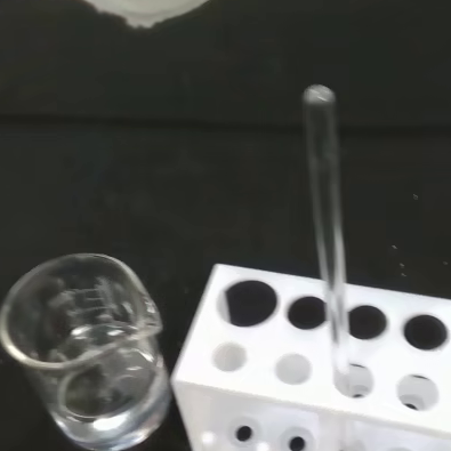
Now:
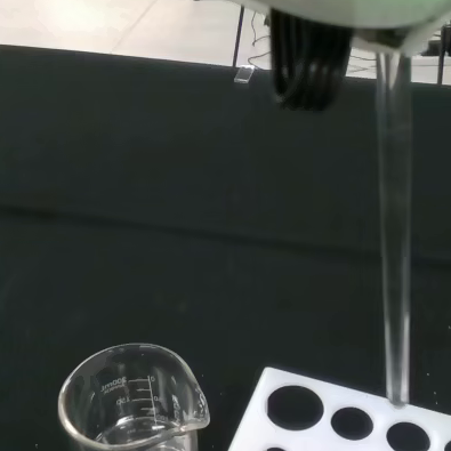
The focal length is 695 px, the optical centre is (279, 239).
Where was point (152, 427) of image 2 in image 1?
[110, 333]
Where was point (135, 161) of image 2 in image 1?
[68, 50]
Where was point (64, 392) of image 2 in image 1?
[3, 316]
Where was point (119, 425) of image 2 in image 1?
[74, 335]
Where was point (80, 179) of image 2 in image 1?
[11, 76]
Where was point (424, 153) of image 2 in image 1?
[380, 9]
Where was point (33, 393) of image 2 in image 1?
out of view
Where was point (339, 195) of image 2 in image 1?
[292, 67]
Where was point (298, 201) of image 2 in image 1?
[248, 77]
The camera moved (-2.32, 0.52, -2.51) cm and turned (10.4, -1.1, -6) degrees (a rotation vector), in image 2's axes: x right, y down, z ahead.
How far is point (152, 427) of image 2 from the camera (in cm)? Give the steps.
Match in image 1: (110, 333)
Lens distortion: small
Without the rotation = (110, 333) rotated by (-10.4, 1.1, 6) degrees = (102, 447)
Disparity in x = 102 - 152 = -50 px
Pixels from centre = 102 - 279 = -177 px
Depth = (focal length × move right - pixels from centre × move ahead) / disparity = (695 × (-2.32) - (-177) × (-2.51)) / (-50) = (-1612.4 - 444.27) / (-50) = -2056.67 / (-50) = 41.1 cm
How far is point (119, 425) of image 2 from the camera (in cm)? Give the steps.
Match in image 1: (74, 335)
Lens distortion: small
Without the rotation = (74, 335) rotated by (-10.4, 1.1, 6) degrees = (65, 445)
Disparity in x = 65 - 119 = -54 px
Pixels from centre = 65 - 279 = -214 px
Depth = (focal length × move right - pixels from centre × move ahead) / disparity = (695 × (-2.32) - (-214) × (-2.51)) / (-54) = (-1612.4 - 537.14) / (-54) = -2149.54 / (-54) = 39.8 cm
